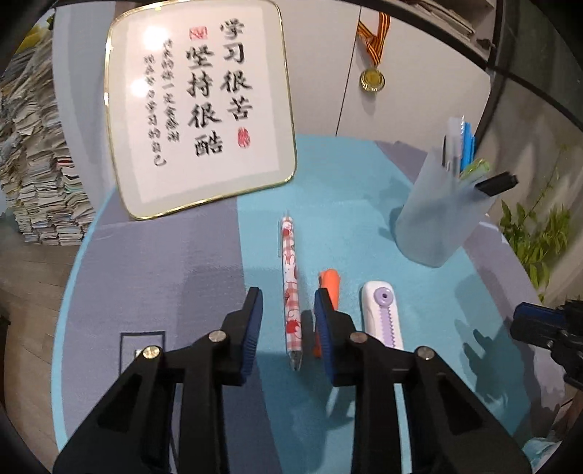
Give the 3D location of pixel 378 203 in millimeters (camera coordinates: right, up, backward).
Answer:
(103, 41, -251)

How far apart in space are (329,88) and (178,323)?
55.7 cm

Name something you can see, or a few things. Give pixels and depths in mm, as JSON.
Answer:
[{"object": "medal", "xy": [372, 78], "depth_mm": 419}, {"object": "pink patterned pen", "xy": [288, 248], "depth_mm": 180}, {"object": "round table", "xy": [146, 274], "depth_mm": 153}, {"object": "frosted cup", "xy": [434, 219], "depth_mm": 159}, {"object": "gold-rimmed calligraphy board", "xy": [197, 109], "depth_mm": 175}, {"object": "orange marker", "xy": [330, 279], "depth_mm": 160}]

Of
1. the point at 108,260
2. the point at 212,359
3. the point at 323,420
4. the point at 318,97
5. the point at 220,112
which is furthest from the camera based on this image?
the point at 318,97

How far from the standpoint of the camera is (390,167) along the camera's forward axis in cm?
31.9

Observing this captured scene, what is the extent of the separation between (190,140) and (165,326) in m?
0.16

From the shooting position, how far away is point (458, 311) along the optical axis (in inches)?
6.31

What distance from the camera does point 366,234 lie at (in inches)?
8.38

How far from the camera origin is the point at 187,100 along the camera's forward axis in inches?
6.56

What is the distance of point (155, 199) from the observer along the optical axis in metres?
0.19

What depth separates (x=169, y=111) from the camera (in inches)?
6.41

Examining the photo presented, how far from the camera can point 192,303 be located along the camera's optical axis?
14.5cm

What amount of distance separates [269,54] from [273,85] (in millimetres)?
39

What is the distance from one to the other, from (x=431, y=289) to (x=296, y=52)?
20.43 inches

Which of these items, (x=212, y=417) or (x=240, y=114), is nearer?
(x=212, y=417)

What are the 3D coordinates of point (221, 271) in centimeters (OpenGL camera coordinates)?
(-5.5, -2.6, -16.7)

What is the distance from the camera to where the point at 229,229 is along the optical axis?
196mm

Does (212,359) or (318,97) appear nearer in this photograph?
(212,359)
